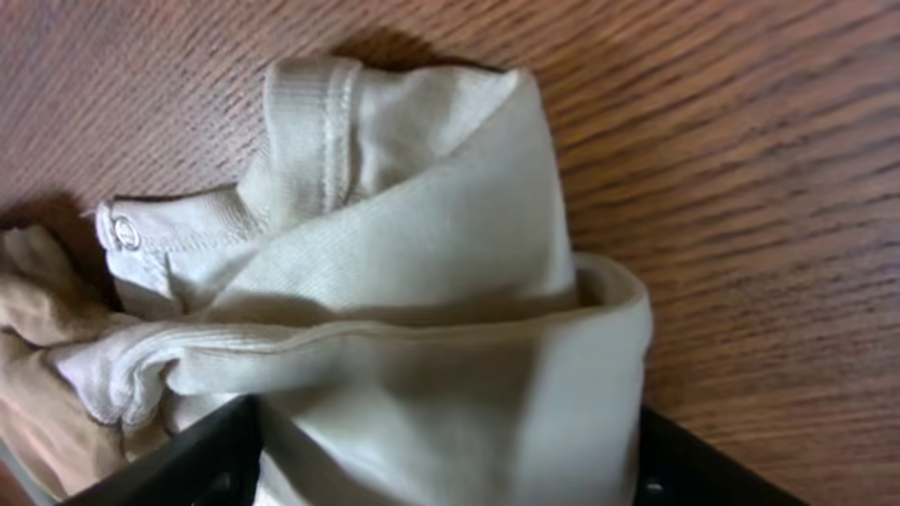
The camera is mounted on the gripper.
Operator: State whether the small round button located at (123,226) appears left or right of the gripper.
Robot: left
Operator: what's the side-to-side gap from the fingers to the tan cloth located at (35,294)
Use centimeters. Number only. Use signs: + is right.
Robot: -11.7
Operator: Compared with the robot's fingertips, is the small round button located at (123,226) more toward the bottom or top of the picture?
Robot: top
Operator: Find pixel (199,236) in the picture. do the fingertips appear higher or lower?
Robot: lower
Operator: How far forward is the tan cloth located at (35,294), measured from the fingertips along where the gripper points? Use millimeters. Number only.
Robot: 39
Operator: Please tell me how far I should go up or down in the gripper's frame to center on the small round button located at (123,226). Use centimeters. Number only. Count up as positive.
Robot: 2.6
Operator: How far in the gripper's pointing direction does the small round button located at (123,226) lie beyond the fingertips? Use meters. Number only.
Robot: 0.042
